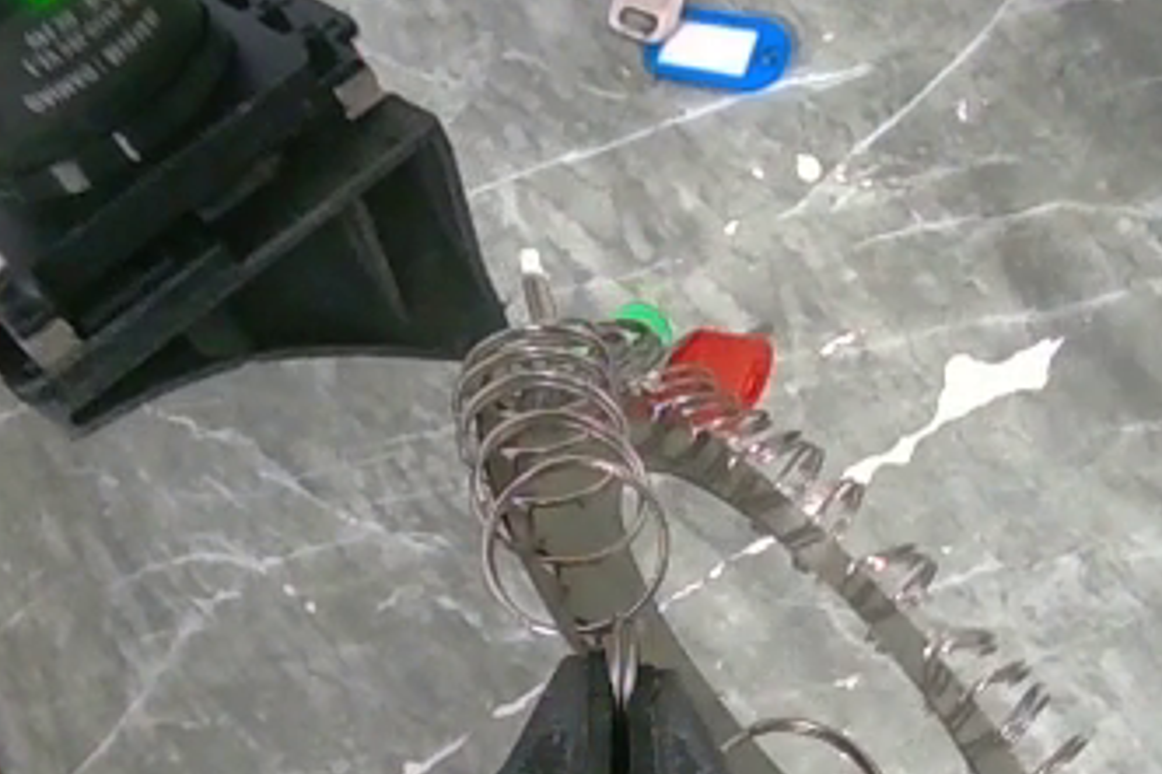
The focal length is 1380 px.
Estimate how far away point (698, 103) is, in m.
0.416
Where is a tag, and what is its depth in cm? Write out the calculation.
Position in the image: (719, 50)
Edge pixels: (660, 44), (792, 58)
Apparent size = sqrt((792 - 660)**2 + (58 - 44)**2) = 133 px
Real size ~ 4.1 cm
Depth = focal length * real size / apparent size = 1380 * 4.1 / 133 = 42.5 cm
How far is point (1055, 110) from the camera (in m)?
0.376
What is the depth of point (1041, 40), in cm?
37.7
